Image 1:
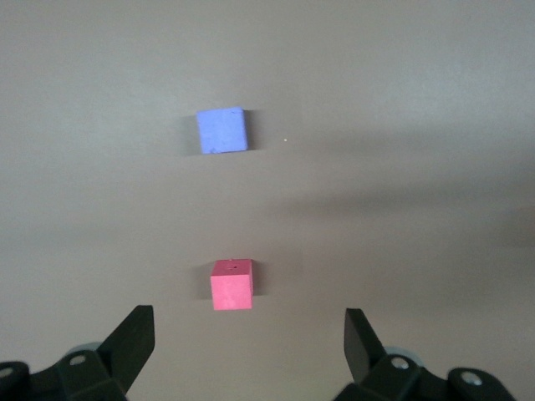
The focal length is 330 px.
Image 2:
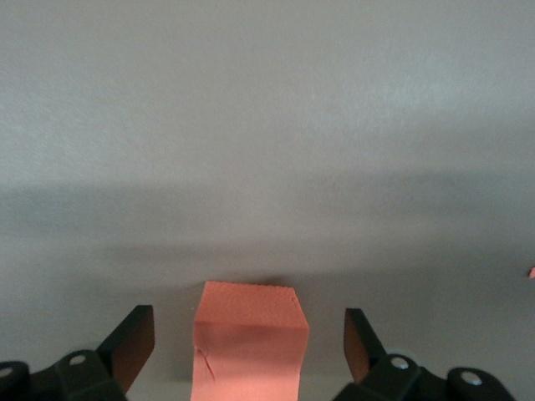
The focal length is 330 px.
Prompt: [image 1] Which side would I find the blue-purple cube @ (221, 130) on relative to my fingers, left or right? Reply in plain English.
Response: Left, judging by the image.

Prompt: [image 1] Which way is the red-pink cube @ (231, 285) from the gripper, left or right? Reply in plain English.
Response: It's left for the red-pink cube @ (231, 285).

